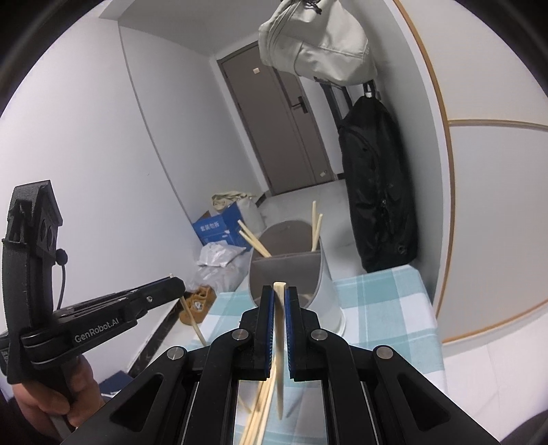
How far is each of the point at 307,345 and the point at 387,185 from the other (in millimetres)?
412

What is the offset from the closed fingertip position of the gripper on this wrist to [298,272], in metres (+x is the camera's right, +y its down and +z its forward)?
(0.024, 0.012, 0.153)

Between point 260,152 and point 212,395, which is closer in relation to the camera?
point 212,395

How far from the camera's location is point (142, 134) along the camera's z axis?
108.4cm

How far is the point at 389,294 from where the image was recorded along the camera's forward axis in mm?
324

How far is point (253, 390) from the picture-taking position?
0.256 m

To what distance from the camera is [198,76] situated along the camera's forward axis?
169.5cm

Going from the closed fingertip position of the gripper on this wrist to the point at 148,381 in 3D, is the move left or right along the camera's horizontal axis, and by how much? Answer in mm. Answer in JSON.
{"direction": "left", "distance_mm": 47}

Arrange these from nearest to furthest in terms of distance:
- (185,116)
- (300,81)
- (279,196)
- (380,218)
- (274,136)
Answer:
(380,218), (185,116), (300,81), (274,136), (279,196)

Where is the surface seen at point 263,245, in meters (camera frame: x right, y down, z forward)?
(-0.026, 0.012, 0.315)

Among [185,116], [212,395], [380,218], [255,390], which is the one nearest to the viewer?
[212,395]

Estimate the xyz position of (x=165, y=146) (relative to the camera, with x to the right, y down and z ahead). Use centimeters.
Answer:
(-85.2, -66.9, 129.2)

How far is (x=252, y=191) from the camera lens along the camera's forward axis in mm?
2495

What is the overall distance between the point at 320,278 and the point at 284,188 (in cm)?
258.3

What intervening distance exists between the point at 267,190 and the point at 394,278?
2545 mm

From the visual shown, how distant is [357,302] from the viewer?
1.126ft

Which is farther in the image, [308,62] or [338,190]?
[338,190]

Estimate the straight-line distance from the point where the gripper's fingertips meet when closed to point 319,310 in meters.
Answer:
0.138

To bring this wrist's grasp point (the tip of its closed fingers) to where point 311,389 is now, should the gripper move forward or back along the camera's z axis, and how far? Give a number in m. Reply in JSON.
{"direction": "forward", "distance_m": 0.104}

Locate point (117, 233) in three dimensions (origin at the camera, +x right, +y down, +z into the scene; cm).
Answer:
(-88.3, -1.8, 90.0)

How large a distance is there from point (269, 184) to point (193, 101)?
1462mm

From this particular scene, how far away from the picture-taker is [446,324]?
372 millimetres

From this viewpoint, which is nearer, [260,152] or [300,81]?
[300,81]

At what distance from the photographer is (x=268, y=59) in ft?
1.066

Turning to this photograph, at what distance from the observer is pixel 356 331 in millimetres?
293

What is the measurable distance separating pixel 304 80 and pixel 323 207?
1526 millimetres

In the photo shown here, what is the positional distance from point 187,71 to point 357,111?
7.043 ft
